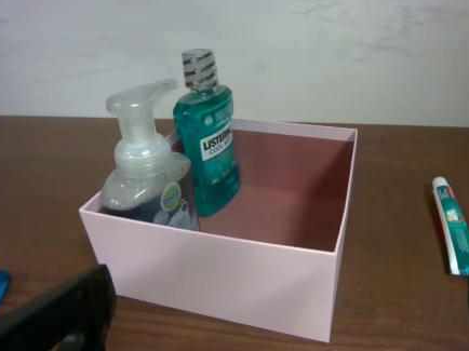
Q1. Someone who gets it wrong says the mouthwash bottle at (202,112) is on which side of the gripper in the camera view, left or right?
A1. Right

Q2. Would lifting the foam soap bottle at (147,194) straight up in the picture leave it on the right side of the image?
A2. No

